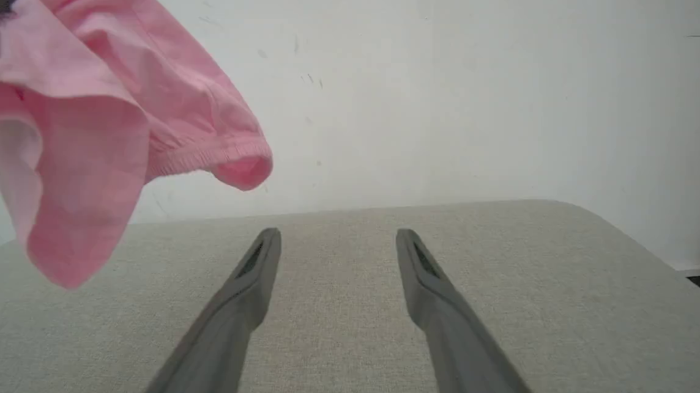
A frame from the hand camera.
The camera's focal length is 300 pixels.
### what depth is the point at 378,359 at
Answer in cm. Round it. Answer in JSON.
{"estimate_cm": 24}

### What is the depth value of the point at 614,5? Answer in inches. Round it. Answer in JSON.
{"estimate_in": 18}

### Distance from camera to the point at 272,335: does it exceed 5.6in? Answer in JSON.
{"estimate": true}

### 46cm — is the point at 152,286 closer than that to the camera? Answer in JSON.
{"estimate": true}

